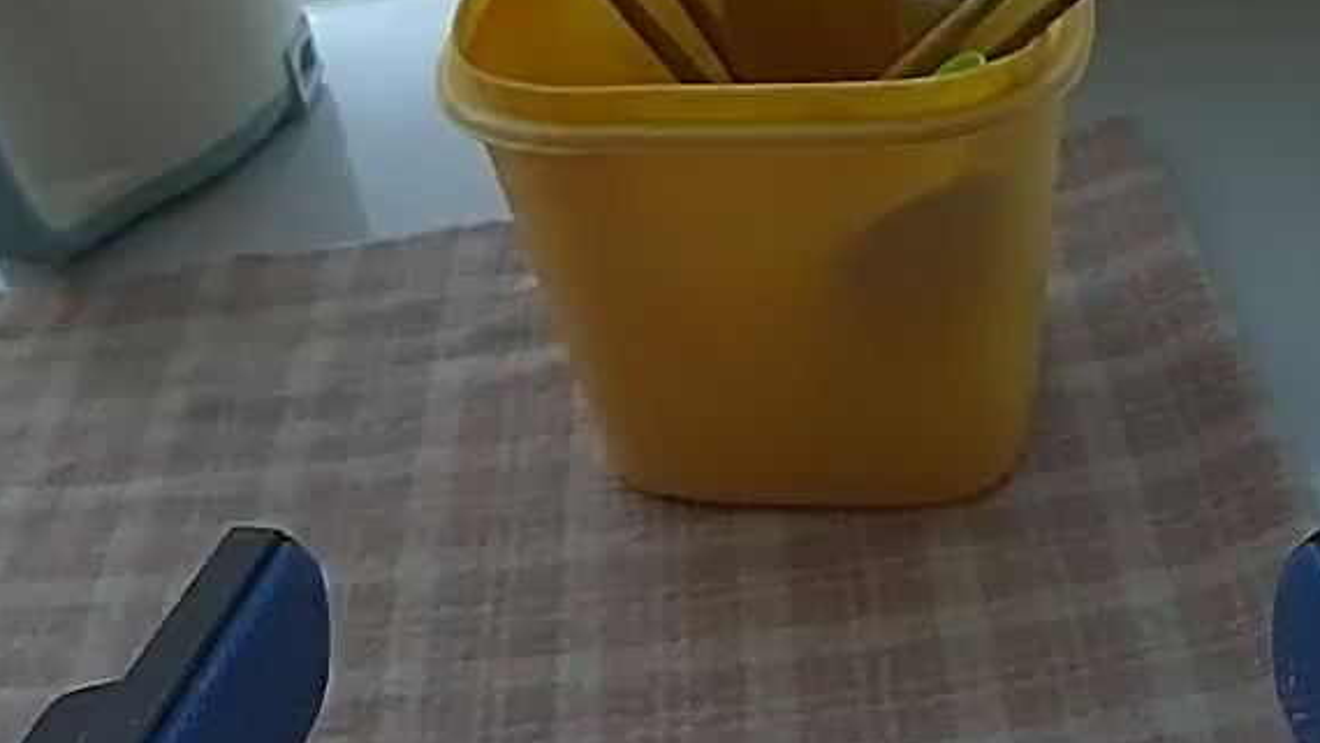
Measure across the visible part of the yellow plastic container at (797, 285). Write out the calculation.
True span ≈ 12.3 cm
Edge pixels: (496, 171), (1054, 182)
Span in pixels = √((1054 - 496)² + (182 - 171)²) = 558 px
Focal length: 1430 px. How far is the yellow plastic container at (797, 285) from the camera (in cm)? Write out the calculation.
Depth = focal length × true span / span in pixels = 1430 × 12.3 / 558 = 31.5 cm
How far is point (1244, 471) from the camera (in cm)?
36.5
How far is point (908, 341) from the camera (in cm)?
32.9
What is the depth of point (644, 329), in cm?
33.5
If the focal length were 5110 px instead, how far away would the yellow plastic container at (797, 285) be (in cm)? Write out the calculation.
Depth = focal length × true span / span in pixels = 5110 × 12.3 / 558 = 112.6 cm
